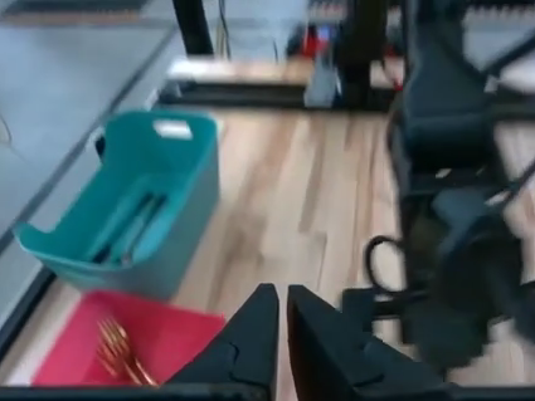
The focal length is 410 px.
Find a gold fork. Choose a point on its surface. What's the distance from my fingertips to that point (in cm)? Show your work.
Where the fingertips would meet: at (283, 301), depth ≈ 11.0 cm
Gold fork: at (117, 356), depth ≈ 47.1 cm
Ahead = object depth - fingertip depth = 47.1 - 11.0 = 36.1 cm
Right of the fingertips ≈ -15.8 cm
Down from the fingertips ≈ 12.7 cm
Distance = sqrt(ahead^2 + right^2 + down^2) = sqrt(36.1^2 + (-15.8)^2 + 12.7^2) = 41.4 cm
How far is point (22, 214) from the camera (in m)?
1.925
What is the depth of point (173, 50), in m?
2.789
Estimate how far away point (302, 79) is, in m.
0.800
